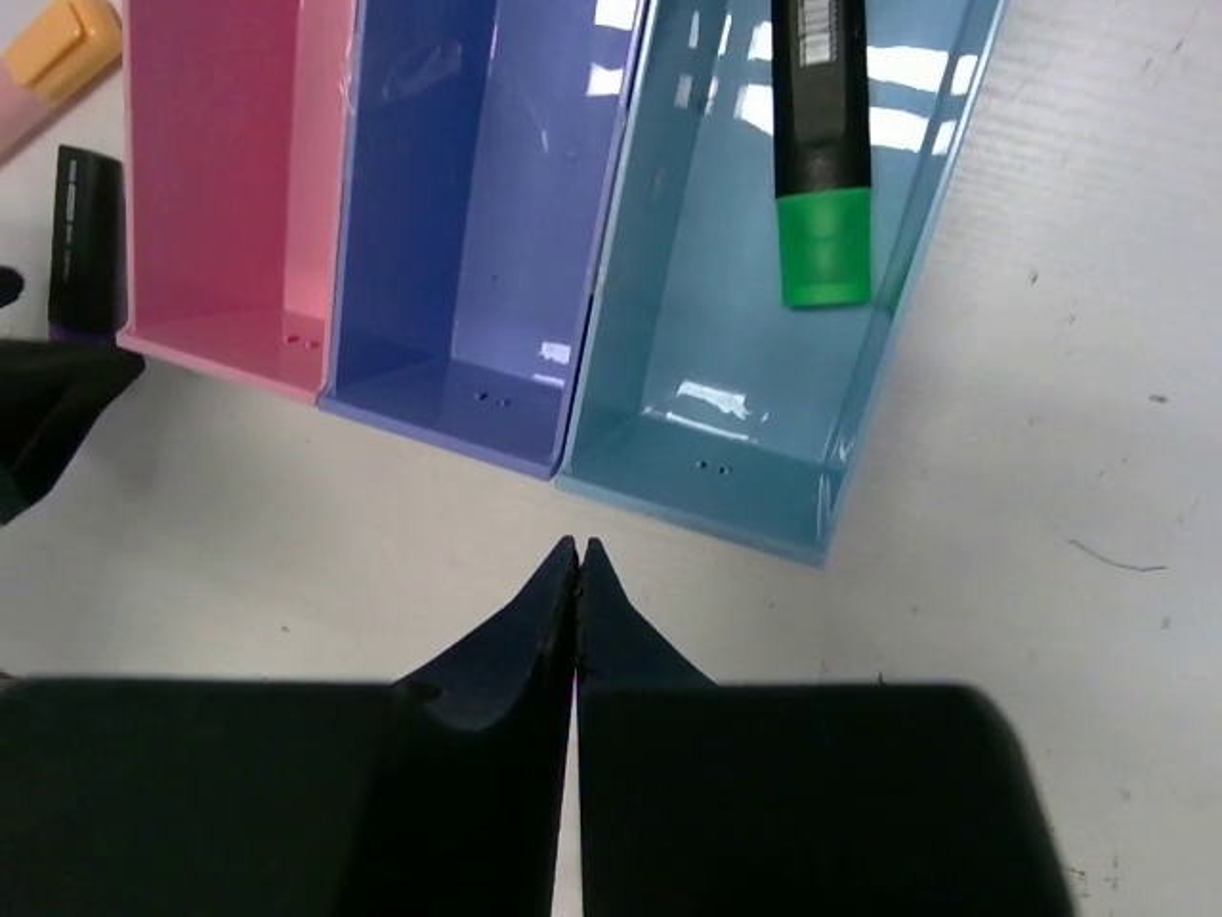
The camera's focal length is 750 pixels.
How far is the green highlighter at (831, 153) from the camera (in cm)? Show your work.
Physical size ≈ 2.6 cm
Opposite edges: (777, 155), (870, 152)
Size in the image = √((870 − 777)² + (155 − 152)²) = 93 px
Depth = focal length × physical size / size in the image = 750 × 2.6 / 93 = 21.0 cm
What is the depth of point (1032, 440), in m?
0.23
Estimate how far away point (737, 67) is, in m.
0.22
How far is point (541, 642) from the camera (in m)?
0.09
